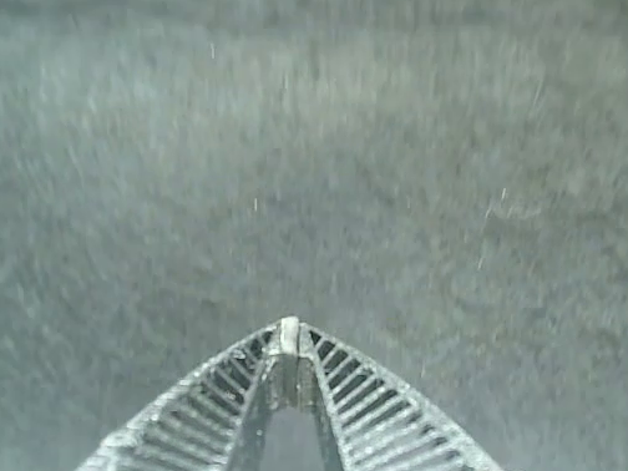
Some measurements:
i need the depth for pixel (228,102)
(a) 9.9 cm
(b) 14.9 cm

b

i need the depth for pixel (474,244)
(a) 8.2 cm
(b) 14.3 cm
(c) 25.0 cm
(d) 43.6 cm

b

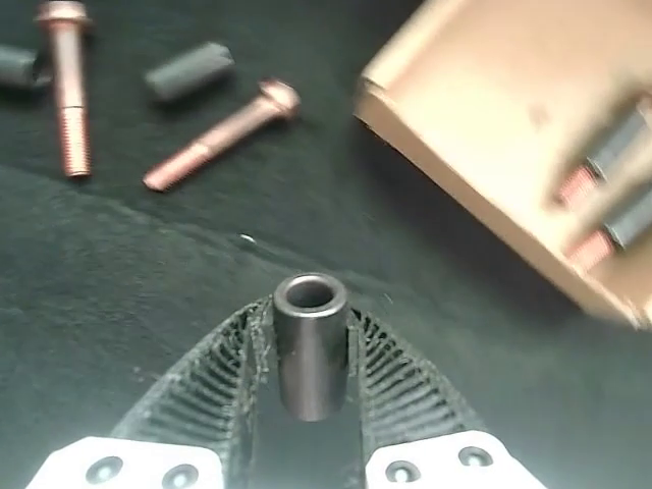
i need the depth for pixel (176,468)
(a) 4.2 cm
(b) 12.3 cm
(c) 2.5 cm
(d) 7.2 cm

d

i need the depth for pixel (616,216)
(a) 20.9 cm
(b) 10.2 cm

a

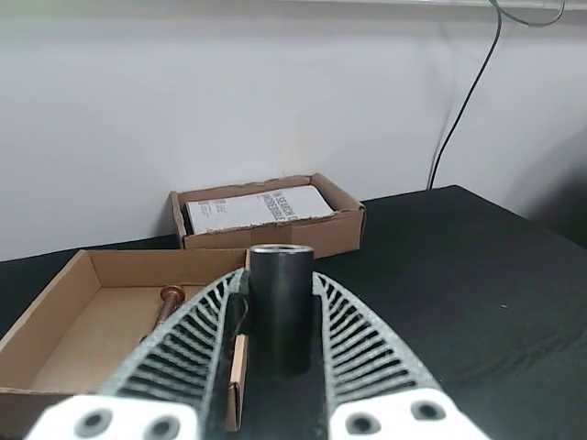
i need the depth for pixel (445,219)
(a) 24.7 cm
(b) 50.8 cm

b

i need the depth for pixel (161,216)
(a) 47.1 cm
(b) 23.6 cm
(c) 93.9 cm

a

